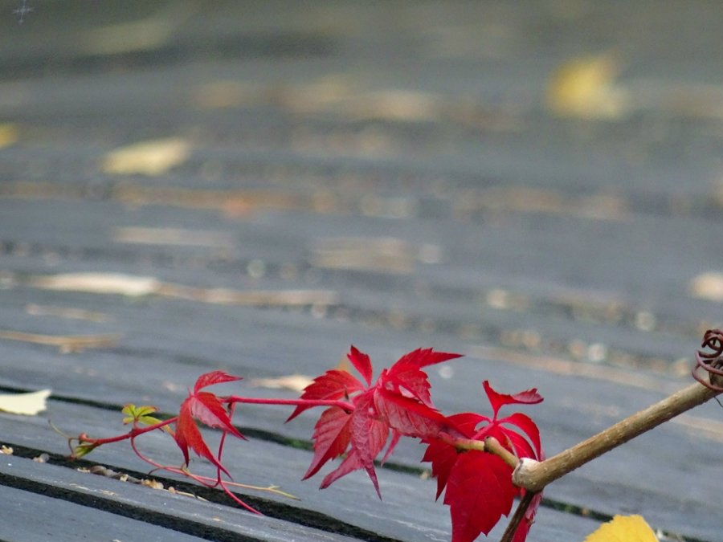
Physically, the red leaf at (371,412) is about 4.9 centimeters in length.
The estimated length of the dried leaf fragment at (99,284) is 5.4 centimeters.
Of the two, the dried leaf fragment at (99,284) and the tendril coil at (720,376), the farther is the dried leaf fragment.
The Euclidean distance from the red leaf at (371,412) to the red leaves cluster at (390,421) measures 0.7 centimeters.
